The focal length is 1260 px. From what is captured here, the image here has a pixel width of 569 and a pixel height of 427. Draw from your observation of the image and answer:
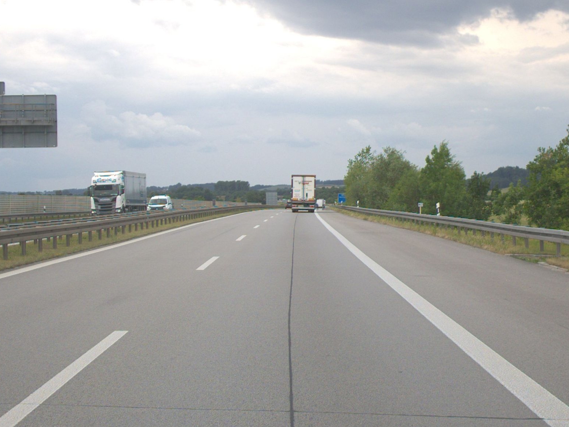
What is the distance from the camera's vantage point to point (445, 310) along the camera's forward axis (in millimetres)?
16773

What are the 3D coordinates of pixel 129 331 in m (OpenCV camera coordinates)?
(-1.71, 1.29, 13.82)

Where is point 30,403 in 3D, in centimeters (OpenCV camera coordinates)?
(-183, 136, 905)

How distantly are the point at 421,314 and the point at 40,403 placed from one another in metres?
8.04

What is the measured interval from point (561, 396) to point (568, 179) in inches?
1348

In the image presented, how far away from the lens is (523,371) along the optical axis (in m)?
11.0

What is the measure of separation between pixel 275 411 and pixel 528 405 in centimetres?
185

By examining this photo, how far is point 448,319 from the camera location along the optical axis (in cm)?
1560

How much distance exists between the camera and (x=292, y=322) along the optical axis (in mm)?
14981

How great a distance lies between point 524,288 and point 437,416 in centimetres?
1274

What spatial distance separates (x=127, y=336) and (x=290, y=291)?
21.3 ft

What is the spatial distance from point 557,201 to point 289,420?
36.5 metres

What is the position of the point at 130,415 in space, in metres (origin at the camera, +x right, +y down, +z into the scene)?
(-1.05, 1.37, 8.57)

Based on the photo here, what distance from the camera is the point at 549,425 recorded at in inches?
332

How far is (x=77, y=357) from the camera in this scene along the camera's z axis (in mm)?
11644

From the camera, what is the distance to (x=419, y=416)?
8.71m

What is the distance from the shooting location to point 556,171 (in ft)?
143

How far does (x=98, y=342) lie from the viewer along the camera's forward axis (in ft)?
41.8
